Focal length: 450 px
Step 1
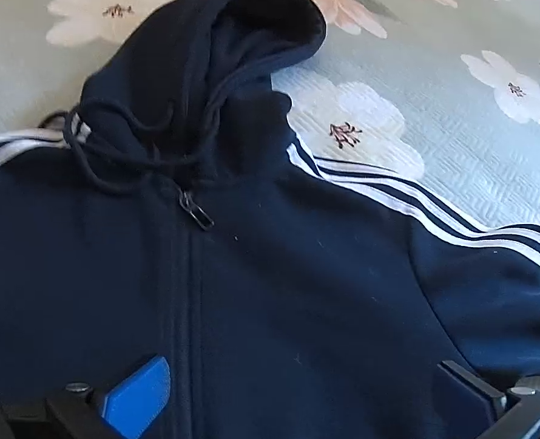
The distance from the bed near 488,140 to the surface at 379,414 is 39.8 centimetres.
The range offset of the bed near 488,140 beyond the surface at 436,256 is 15.5 centimetres.
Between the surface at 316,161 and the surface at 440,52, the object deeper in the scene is the surface at 440,52.
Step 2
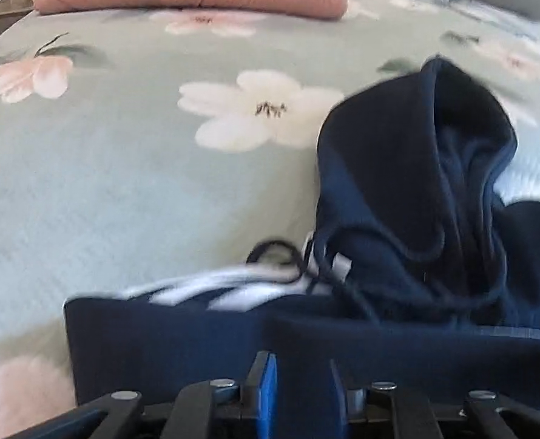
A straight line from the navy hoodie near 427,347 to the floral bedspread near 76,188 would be 28.1 centimetres long.
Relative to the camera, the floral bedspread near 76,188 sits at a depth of 33.7 centimetres.
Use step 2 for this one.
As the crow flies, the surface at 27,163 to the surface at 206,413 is 35.6 centimetres.
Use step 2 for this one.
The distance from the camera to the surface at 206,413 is 8.4 centimetres.
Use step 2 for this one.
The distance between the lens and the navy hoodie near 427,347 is 19.7 centimetres.
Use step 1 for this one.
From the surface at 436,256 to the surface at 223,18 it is 35.1 centimetres.
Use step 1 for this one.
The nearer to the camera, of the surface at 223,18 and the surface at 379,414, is the surface at 379,414.
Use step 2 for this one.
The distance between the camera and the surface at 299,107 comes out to 47.6 centimetres.
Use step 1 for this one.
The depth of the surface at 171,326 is 29.5 centimetres.
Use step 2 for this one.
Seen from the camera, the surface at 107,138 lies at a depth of 39.8 centimetres.
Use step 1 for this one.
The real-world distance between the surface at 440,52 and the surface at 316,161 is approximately 37.0 centimetres.
